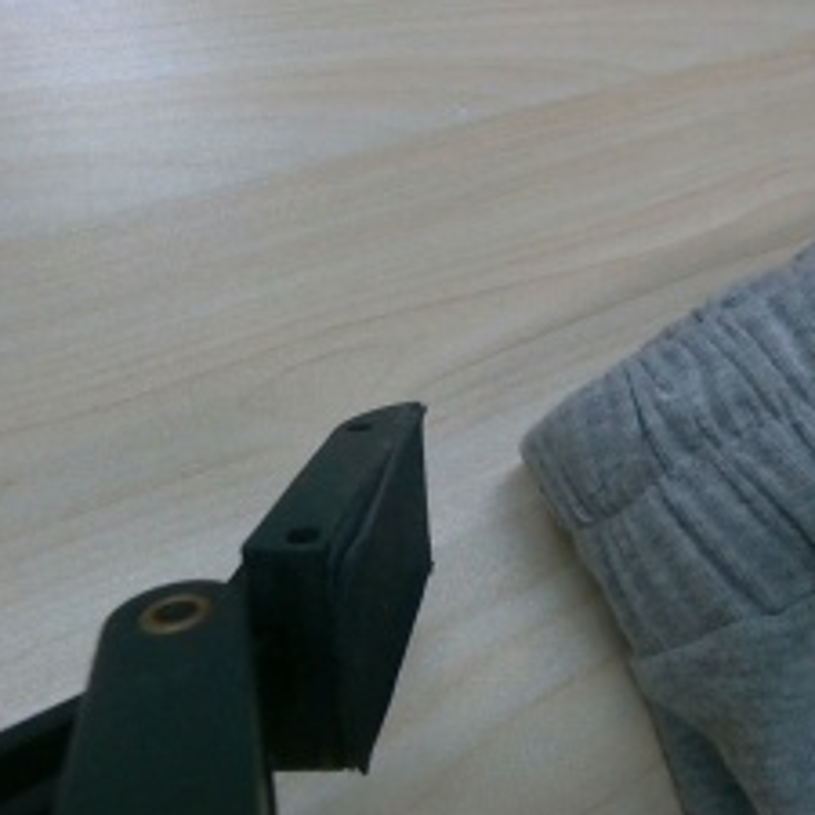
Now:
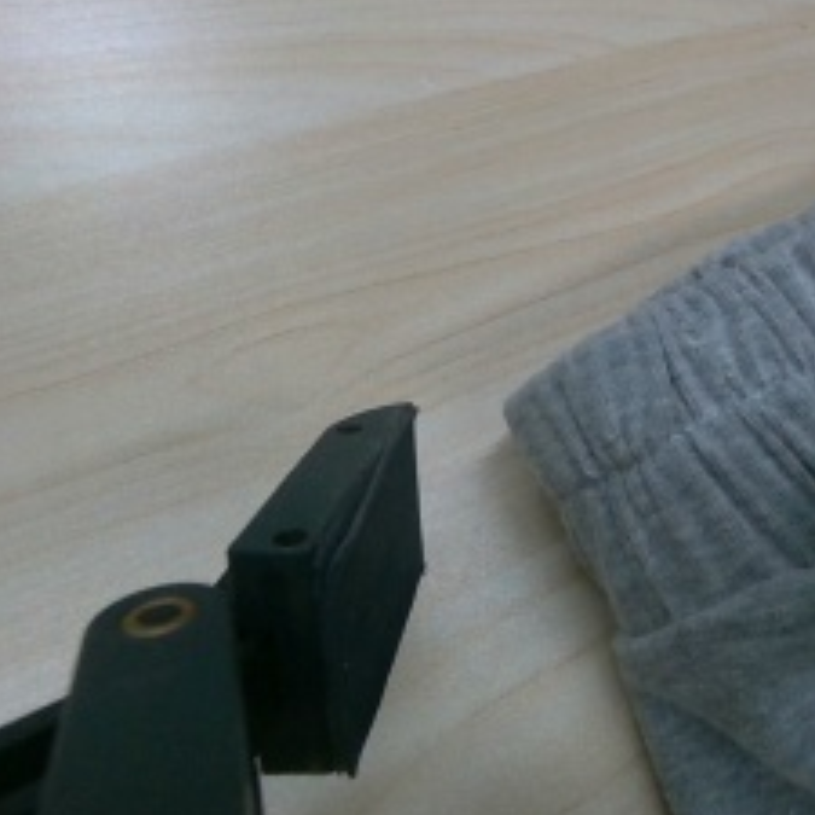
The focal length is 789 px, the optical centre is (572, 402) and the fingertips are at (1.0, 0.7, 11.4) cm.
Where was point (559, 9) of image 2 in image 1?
[584, 36]
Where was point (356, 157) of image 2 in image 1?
[394, 183]
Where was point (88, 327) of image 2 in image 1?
[146, 348]
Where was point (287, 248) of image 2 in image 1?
[331, 271]
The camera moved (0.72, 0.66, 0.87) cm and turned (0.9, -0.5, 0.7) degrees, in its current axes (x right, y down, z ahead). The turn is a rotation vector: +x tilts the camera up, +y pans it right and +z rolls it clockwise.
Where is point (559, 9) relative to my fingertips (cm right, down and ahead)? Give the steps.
Same point in image 1: (584, 36)
Lens distortion: small
Corrected for the turn = (584, 36) rotated by (-0.9, 0.5, -0.7) degrees = (586, 51)
Disparity in y = 51 - 9 = 42 px
Pixels from centre = 51 - 402 = -351 px
Depth = (focal length * move down - pixels from centre * move ahead) / disparity = (789 * 0.66 - (-351) * 0.87) / 42 = (520.74 - (-305.37)) / 42 = 826.11 / 42 = 19.7 cm
Right of the camera = (x - centre x) * depth / focal length = (559 - 572) * 19.7 / 789 = -0.3 cm
Down from the camera = (y - centre y) * depth / focal length = (9 - 402) * 19.7 / 789 = -9.8 cm
From the fingertips = (right, down, depth) - fingertips = (-0.3, -9.8, 19.7) - (1.0, 0.7, 11.4) = (-1.3, -10.5, 8.3) cm
Between the fingers? no
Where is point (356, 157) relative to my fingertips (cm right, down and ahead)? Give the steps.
Same point in image 1: (394, 183)
Lens distortion: small
Corrected for the turn = (394, 183) rotated by (-0.9, 0.5, -0.7) degrees = (399, 199)
Disparity in x = 399 - 356 = 43 px
Pixels from centre = 399 - 572 = -173 px
Depth = (focal length * move right - pixels from centre * move ahead) / disparity = (789 * 0.72 - (-173) * 0.87) / 43 = (568.08 - (-150.51)) / 43 = 718.59 / 43 = 16.7 cm
Right of the camera = (x - centre x) * depth / focal length = (356 - 572) * 16.7 / 789 = -4.6 cm
Down from the camera = (y - centre y) * depth / focal length = (157 - 402) * 16.7 / 789 = -5.2 cm
From the fingertips = (right, down, depth) - fingertips = (-4.6, -5.2, 16.7) - (1.0, 0.7, 11.4) = (-5.6, -5.9, 5.3) cm
Between the fingers? no
